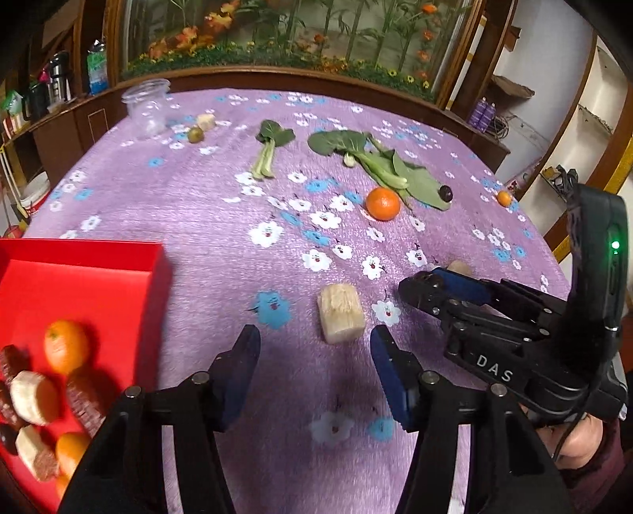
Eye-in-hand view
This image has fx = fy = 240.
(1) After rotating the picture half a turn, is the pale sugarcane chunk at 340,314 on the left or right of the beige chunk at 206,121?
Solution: Left.
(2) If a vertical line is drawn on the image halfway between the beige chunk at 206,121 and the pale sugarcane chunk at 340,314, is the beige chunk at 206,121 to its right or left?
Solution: Left.
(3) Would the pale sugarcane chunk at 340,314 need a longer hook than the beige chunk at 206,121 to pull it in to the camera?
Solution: No.
